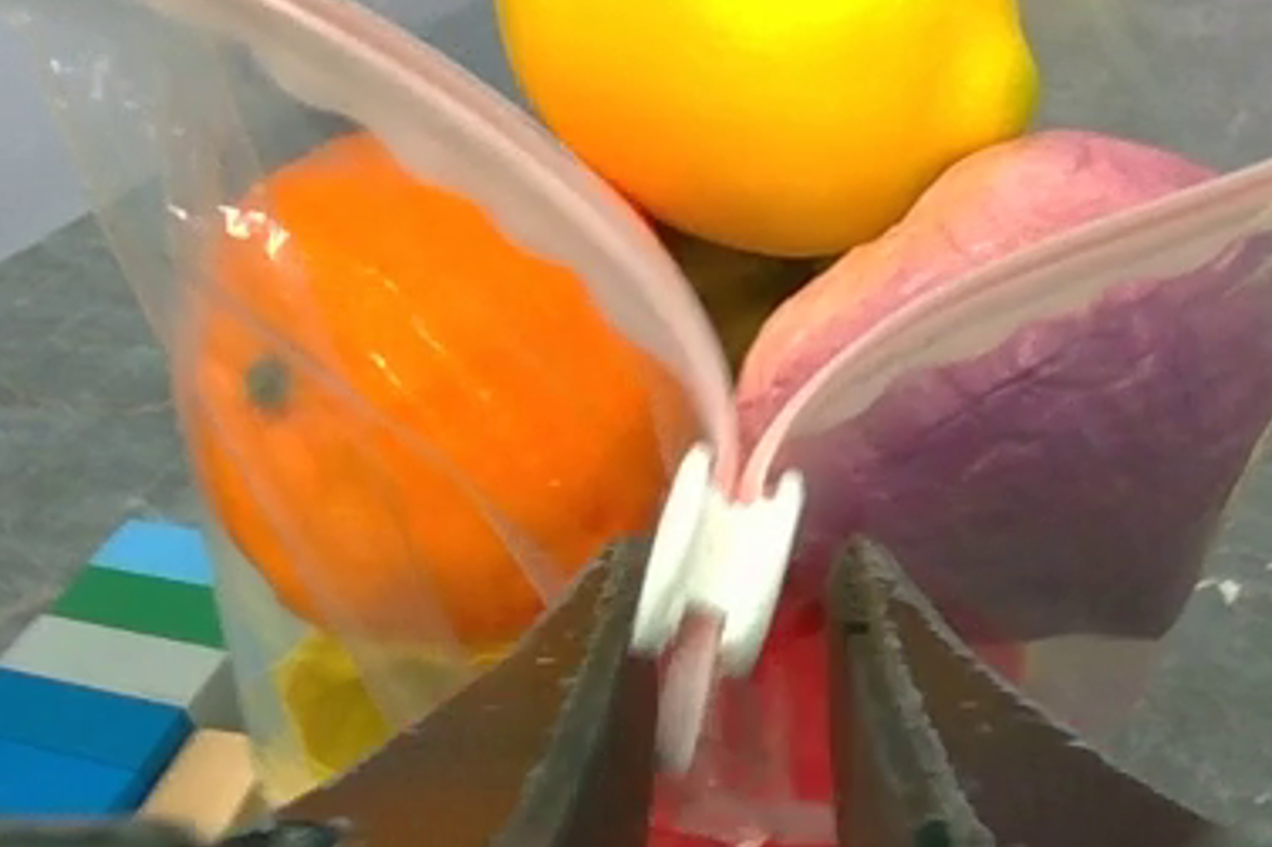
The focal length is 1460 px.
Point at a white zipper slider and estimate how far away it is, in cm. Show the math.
Pixel: (716, 565)
Endpoints: (643, 591), (768, 633)
Apparent size = √((768 − 643)² + (633 − 591)²) = 132 px
Real size ≈ 1.2 cm
Distance from the camera = focal length × real size ÷ apparent size = 1460 × 1.2 ÷ 132 = 13.3 cm
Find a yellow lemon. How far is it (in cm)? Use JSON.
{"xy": [757, 15], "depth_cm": 19.2}
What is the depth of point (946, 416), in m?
0.152
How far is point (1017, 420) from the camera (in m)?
0.155
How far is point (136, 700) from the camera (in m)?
0.366
